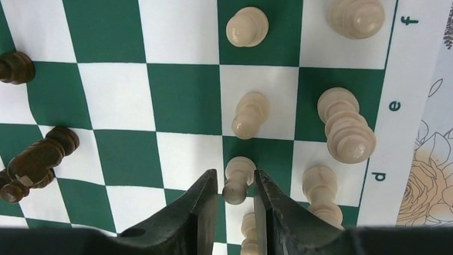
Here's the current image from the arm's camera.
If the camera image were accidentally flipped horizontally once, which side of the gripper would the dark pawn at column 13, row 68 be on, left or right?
Right
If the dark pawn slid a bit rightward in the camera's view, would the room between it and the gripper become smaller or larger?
Smaller
